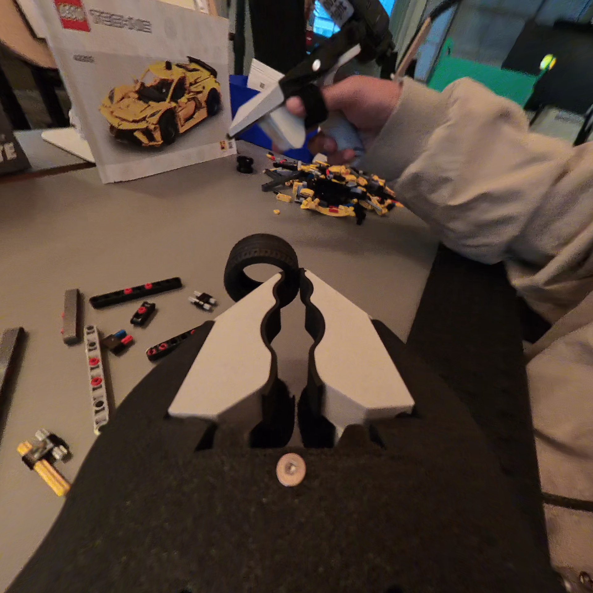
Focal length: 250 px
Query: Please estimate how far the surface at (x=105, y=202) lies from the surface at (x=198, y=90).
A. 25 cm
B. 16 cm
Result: A
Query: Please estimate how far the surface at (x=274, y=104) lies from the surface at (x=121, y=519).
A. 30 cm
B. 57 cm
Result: A
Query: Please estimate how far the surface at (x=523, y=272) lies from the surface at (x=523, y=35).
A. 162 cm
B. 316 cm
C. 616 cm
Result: C
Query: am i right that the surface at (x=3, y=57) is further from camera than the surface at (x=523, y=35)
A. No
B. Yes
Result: A
